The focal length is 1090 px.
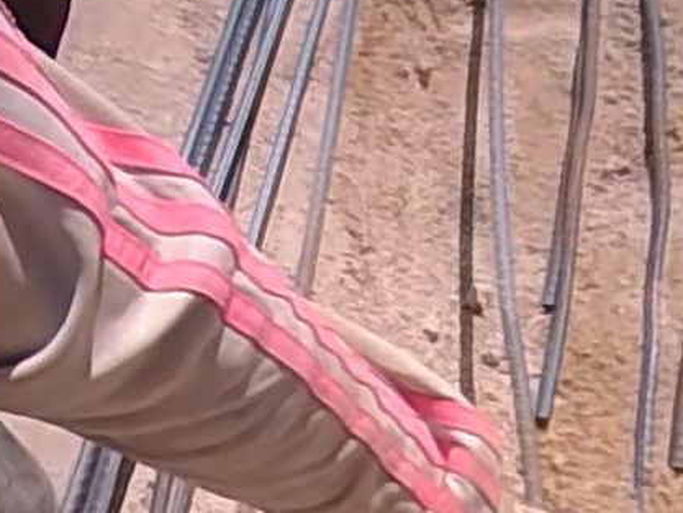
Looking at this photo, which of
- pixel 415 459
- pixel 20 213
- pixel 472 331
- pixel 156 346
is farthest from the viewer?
pixel 472 331

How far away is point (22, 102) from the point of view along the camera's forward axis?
28.5 cm

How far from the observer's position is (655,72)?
3.169 feet

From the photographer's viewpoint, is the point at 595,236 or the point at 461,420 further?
the point at 595,236

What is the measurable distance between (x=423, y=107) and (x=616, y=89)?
0.603 ft

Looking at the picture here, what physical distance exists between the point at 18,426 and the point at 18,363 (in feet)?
1.388

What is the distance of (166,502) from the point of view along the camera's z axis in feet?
2.236

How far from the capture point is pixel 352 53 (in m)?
0.917

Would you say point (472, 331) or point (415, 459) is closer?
point (415, 459)

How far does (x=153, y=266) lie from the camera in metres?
0.344

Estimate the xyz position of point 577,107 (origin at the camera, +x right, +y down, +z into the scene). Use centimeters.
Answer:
(20.4, -13.0, 95.7)

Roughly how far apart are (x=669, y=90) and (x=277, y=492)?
646mm

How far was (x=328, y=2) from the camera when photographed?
941 mm

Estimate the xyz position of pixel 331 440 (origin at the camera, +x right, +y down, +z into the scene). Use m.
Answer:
(-0.004, 0.070, 0.424)

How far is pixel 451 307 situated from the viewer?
2.696 feet

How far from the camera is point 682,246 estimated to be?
0.848 meters

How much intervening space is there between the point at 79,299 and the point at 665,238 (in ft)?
2.096

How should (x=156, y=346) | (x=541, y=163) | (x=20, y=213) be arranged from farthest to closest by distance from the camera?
(x=541, y=163)
(x=156, y=346)
(x=20, y=213)

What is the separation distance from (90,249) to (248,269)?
0.270 feet

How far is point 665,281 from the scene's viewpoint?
83.6 centimetres

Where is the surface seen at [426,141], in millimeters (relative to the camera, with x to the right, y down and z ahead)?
(70, -95, 901)

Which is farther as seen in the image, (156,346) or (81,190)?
(156,346)

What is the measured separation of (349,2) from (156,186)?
24.75 inches
